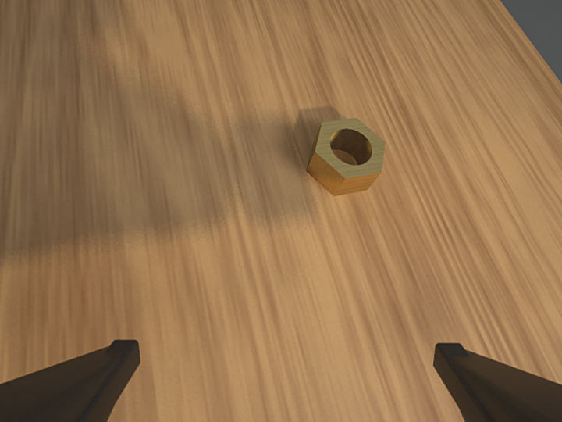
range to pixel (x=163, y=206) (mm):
155
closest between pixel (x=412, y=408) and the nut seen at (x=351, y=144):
pixel (x=412, y=408)
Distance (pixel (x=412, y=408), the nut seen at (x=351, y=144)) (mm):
119
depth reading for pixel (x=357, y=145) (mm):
179
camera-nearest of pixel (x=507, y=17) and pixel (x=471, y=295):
pixel (x=471, y=295)
